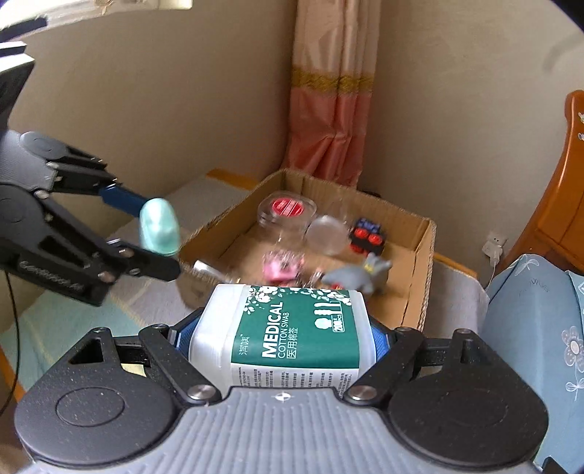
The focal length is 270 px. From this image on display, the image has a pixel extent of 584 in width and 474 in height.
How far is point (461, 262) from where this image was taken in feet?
3.377

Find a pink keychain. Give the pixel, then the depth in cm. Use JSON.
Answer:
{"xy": [283, 266], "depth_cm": 31.2}

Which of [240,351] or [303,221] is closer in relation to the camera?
[240,351]

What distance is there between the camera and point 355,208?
0.410 meters

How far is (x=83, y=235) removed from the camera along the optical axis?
0.094 metres

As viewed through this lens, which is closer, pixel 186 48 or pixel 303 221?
pixel 303 221

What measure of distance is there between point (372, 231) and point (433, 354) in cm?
30.5

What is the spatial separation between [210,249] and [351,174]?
68.4cm

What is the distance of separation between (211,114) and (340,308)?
57.5cm

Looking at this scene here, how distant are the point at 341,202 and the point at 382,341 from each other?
33.7cm

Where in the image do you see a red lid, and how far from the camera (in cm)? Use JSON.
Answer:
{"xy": [287, 212], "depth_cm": 36.8}

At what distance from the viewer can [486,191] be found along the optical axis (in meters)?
0.834

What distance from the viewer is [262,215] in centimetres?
36.7

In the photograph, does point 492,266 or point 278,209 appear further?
point 492,266

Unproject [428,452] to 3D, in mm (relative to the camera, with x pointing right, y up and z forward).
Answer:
(25, -38, 33)

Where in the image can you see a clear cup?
[325, 235]

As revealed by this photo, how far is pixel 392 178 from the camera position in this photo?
1.032 metres

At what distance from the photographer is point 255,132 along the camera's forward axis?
73.2 centimetres

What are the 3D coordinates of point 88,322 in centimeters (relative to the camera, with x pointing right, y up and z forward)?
(-25.5, -10.5, 25.9)

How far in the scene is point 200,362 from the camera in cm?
9.2
